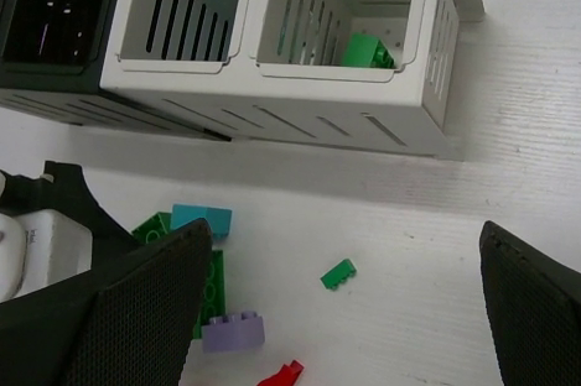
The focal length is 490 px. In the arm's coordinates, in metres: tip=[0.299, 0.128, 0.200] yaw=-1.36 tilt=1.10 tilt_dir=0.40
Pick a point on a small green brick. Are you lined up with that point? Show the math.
Small green brick: pixel (343, 270)
Where the gripper would land if lowered straight down: (453, 251)
Error right in the image ≈ -0.075 m
Error up in the image ≈ -0.014 m
Image right, in the arm's axes = (cos(yaw), sin(yaw)) = (cos(-1.36), sin(-1.36)) = (0.209, -0.978)
Image up, in the arm's axes = (-sin(yaw), cos(yaw)) = (0.978, 0.209)
Move = error right × image right + error up × image up = -0.075 × (0.209, -0.978) + (-0.014) × (0.978, 0.209) = (-0.029, 0.070) m
Target = tip + move = (0.299, 0.128) + (-0.029, 0.070) = (0.270, 0.198) m
Distance to move = √((-0.029)² + 0.070²) = 0.076 m
Lined up (within 0.02 m)? 0.076 ≥ 0.02, so no
